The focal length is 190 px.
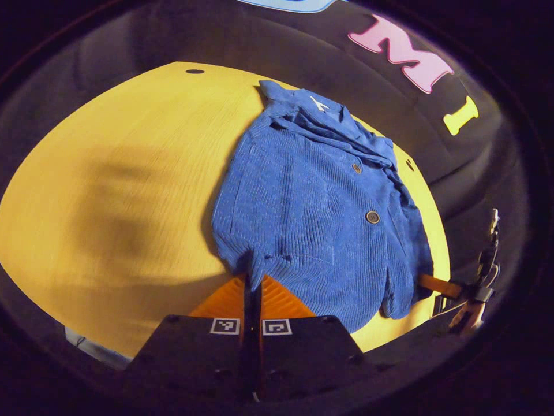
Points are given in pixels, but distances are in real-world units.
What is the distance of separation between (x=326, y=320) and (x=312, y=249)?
76 millimetres

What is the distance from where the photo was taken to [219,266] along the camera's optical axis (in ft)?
0.42

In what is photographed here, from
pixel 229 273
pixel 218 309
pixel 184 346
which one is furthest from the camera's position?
pixel 229 273

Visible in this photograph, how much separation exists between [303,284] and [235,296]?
2.38 inches

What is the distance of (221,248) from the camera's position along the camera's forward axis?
125 mm

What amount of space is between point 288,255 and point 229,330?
0.08 m

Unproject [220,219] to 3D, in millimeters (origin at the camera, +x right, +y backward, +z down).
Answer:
(-41, -129, 9)

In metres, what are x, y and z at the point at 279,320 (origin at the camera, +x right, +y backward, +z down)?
(0.003, -0.072, 0.060)

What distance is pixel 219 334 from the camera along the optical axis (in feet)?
0.19

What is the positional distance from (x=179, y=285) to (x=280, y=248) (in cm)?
8.4

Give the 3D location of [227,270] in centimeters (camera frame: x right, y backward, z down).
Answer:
(-3.7, -13.0, 5.5)

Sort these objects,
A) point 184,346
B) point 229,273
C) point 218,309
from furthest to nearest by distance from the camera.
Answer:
point 229,273 > point 218,309 > point 184,346

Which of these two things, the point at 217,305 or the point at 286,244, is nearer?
the point at 217,305

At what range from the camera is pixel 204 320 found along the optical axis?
0.07 m

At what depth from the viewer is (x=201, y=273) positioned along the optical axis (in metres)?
0.12

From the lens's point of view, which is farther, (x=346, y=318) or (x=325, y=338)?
(x=346, y=318)

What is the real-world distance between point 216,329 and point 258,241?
3.20 inches

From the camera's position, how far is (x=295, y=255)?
0.14 meters

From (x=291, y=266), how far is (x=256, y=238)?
0.04m

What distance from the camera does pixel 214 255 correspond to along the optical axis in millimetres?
130

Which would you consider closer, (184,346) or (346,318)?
(184,346)

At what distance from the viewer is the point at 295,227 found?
0.494 ft

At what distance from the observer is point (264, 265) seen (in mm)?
125
